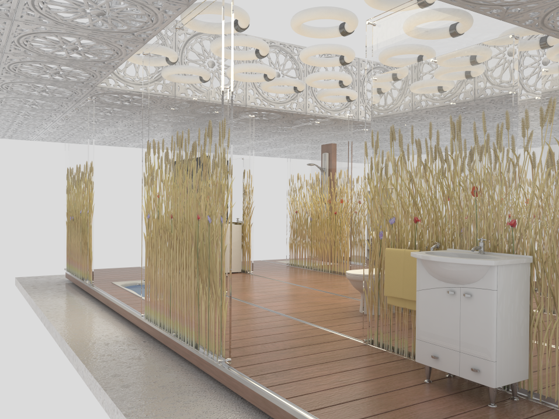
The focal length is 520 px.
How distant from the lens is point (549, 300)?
9.37ft

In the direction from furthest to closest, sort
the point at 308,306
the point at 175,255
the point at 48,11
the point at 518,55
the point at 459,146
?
the point at 308,306 > the point at 48,11 > the point at 175,255 > the point at 459,146 > the point at 518,55

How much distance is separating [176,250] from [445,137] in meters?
2.28

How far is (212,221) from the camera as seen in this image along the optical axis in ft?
12.0

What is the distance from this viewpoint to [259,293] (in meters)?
6.60

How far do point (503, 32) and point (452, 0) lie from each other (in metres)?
0.49

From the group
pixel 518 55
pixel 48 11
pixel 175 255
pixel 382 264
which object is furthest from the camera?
pixel 48 11

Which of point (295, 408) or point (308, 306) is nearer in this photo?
point (295, 408)

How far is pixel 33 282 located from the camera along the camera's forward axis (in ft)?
27.7

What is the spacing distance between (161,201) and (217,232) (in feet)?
3.91

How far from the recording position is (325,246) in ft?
28.8

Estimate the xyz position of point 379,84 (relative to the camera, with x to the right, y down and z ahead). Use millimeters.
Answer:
(780, -968, 4023)

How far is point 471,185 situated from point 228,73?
1.80 meters

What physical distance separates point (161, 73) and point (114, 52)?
57.6 inches

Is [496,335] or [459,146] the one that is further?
[459,146]

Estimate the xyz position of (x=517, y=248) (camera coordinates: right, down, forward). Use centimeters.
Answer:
(139, 23, 302)

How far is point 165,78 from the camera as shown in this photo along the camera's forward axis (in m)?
4.52

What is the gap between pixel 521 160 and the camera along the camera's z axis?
3006 mm

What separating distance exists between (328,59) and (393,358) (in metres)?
4.40

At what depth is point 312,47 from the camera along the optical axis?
6390 mm

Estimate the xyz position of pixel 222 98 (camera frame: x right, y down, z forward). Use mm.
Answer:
(-387, -761, 3549)

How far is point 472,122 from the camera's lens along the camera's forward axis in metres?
3.29

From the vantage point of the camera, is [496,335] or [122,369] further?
[122,369]
